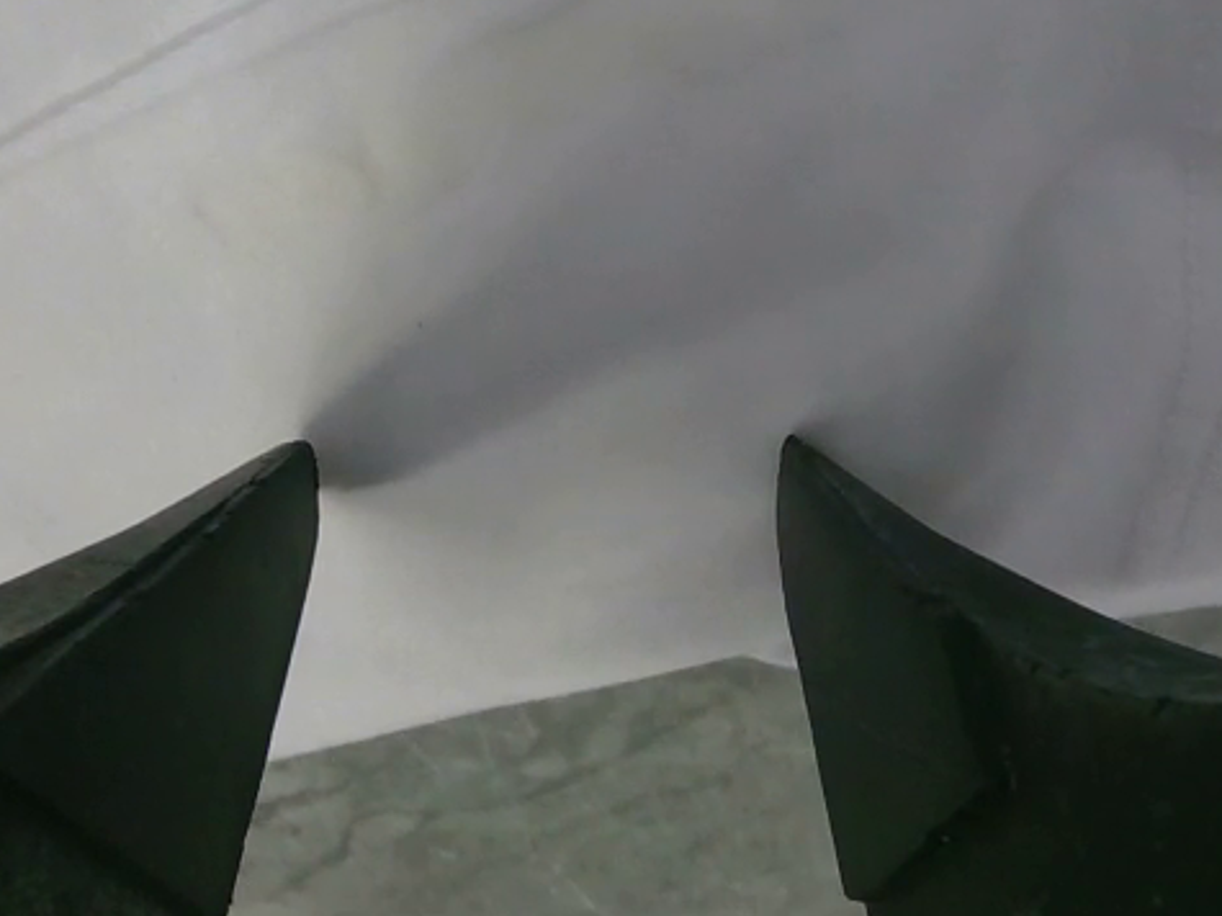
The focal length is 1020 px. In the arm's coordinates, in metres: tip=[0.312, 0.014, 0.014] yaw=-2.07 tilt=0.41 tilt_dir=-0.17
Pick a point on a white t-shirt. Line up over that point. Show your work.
White t-shirt: pixel (544, 119)
Going straight down, the gripper lands at: (546, 455)
Error right in the image ≈ 0.001 m
Error up in the image ≈ 0.052 m
Image right, in the arm's axes = (cos(yaw), sin(yaw)) = (cos(-2.07), sin(-2.07)) = (-0.479, -0.878)
Image up, in the arm's axes = (-sin(yaw), cos(yaw)) = (0.878, -0.479)
Move = error right × image right + error up × image up = 0.001 × (-0.479, -0.878) + 0.052 × (0.878, -0.479) = (0.045, -0.026) m
New position = tip + move = (0.312, 0.014) + (0.045, -0.026) = (0.357, -0.012) m
Distance to move = √(0.045² + (-0.026)²) = 0.052 m
Already lined up (within 0.02 m)? 0.052 ≥ 0.02, so no
